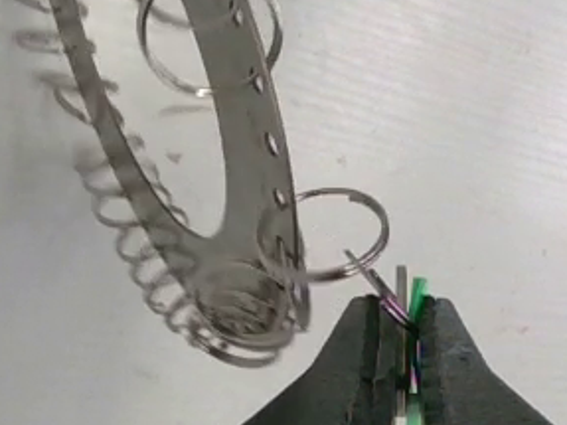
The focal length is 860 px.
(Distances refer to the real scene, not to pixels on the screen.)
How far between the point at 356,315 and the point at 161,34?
181mm

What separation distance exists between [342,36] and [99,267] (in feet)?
0.381

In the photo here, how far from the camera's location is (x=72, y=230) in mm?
297

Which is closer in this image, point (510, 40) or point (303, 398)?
point (303, 398)

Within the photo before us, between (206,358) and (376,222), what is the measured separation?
0.265 feet

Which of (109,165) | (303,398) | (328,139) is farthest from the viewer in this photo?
(328,139)

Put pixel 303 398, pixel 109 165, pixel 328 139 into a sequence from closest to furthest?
pixel 303 398 → pixel 109 165 → pixel 328 139

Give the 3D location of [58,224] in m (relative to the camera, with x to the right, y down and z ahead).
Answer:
(-0.072, 0.004, 0.295)

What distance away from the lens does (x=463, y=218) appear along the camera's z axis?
341mm

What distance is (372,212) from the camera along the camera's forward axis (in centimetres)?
32.8

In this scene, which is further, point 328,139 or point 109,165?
point 328,139

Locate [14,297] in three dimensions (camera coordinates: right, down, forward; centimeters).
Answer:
(-8.6, 2.8, 29.7)

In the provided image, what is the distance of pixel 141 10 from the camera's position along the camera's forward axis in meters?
0.272

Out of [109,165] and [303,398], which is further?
[109,165]

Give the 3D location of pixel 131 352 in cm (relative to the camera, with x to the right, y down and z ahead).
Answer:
(-5.2, 4.9, 31.4)

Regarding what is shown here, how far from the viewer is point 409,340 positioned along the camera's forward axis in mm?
118

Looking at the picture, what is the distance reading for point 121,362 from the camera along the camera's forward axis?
0.314 metres

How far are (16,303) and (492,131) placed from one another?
18.5 cm

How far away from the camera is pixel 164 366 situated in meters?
0.319

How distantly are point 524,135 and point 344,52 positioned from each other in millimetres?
86

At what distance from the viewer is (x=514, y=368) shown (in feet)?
1.208

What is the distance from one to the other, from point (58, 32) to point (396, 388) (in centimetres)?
20.2

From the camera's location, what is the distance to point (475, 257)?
1.140 ft
